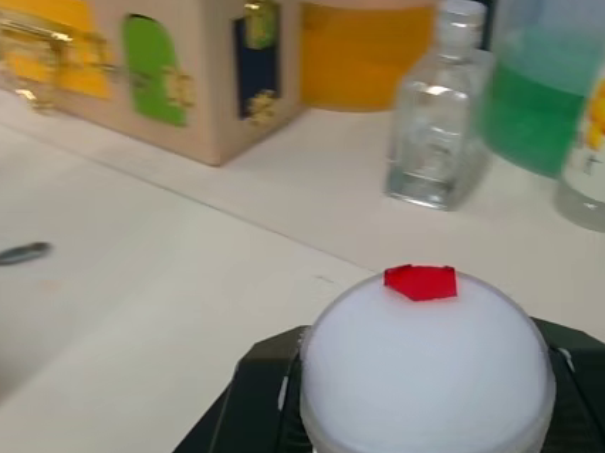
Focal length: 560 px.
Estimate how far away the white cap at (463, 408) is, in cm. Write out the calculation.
True size ≈ 3.2 cm
Opposite edges: (303, 408), (551, 408)
Size in pixels = 551 − 303 = 248 px
Distance = focal length × true size ÷ size in pixels = 560 × 3.2 ÷ 248 = 7.2 cm
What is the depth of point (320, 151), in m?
0.44
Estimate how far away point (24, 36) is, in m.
0.42
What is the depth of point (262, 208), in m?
0.38
